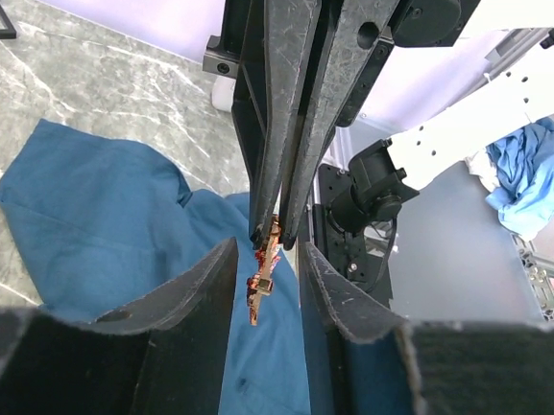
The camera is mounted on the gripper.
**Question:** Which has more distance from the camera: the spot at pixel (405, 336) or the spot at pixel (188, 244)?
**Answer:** the spot at pixel (188, 244)

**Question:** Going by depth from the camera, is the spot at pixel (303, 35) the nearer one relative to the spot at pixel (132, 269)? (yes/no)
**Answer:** yes

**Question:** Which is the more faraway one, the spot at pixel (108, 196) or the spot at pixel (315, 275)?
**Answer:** the spot at pixel (108, 196)

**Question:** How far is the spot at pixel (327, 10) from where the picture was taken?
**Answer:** 12.4 cm

